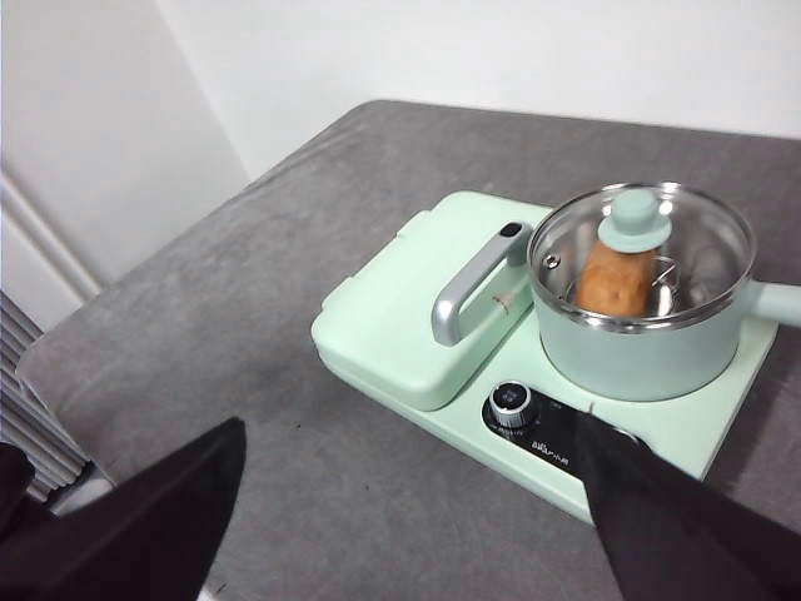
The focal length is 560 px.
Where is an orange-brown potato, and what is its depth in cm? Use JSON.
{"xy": [616, 278], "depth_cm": 41.5}
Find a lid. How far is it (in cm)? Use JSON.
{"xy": [698, 238], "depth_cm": 43.7}
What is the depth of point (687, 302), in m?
0.445
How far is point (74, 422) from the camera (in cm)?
67.3
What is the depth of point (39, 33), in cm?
124.3
